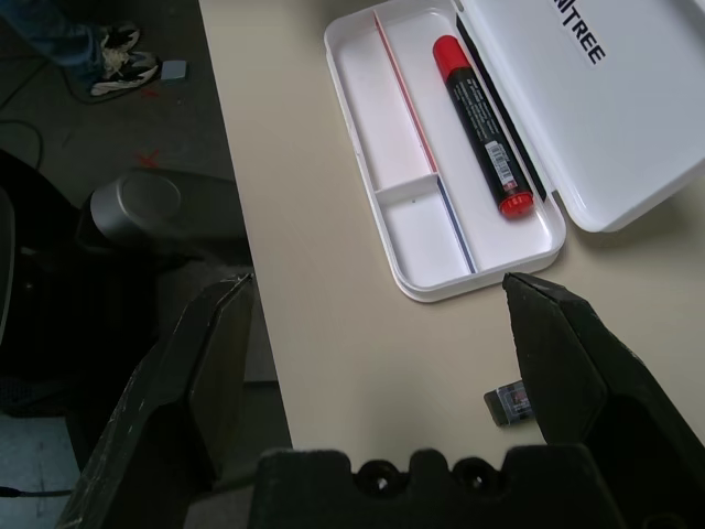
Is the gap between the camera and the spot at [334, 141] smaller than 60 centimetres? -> yes
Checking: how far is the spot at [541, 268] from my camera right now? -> about 22.0 centimetres
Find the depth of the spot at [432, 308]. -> about 22.4 centimetres
